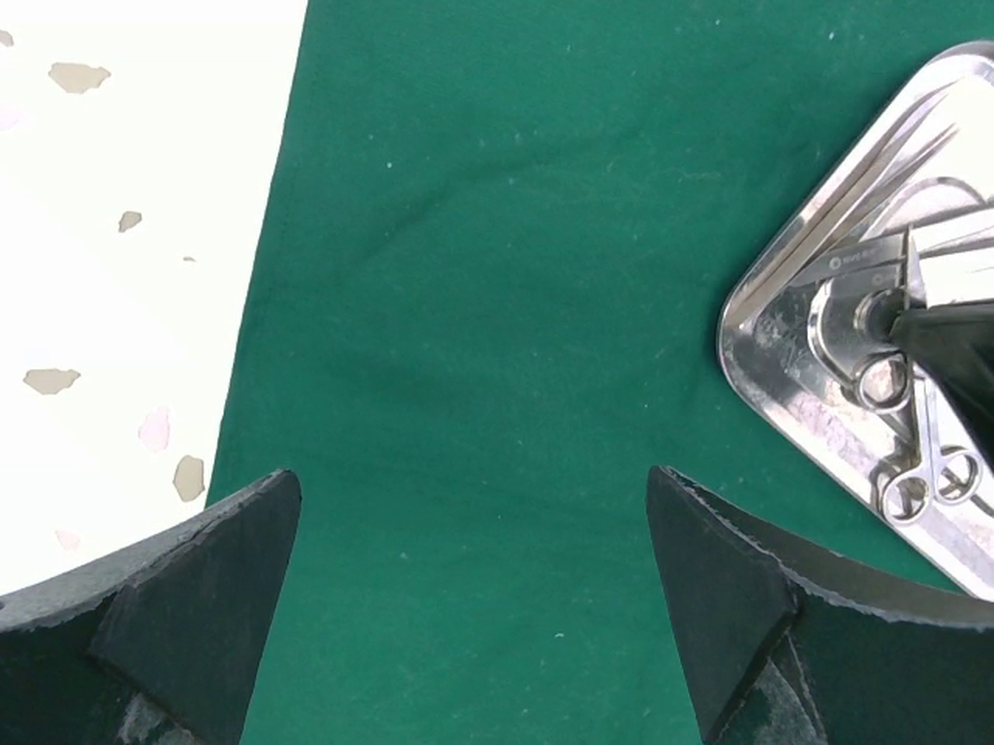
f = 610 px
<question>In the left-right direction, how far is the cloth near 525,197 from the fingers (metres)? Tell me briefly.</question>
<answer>About 0.016 m to the right.</answer>
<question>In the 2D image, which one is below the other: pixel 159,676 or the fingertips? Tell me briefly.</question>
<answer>Pixel 159,676 appears below the fingertips in the 2D image.</answer>
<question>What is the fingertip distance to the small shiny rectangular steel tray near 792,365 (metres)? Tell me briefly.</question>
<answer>Around 0.169 m, I'd say.</answer>
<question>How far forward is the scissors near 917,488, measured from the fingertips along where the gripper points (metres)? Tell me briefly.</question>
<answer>Roughly 0.064 m.</answer>
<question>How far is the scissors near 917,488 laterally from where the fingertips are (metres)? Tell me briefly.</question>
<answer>0.198 m to the right to line up with the scissors near 917,488.</answer>
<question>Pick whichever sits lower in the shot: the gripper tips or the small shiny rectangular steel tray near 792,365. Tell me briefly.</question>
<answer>The gripper tips are lower in the shot.</answer>
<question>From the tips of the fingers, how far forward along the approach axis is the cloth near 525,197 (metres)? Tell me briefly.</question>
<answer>0.118 m ahead.</answer>
